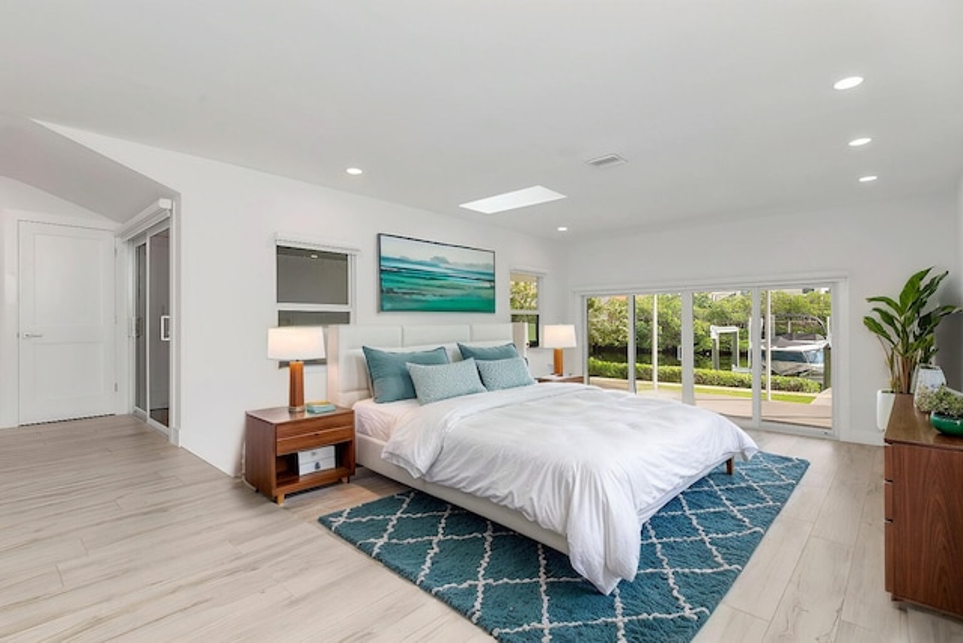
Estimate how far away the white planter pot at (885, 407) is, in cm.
439.8
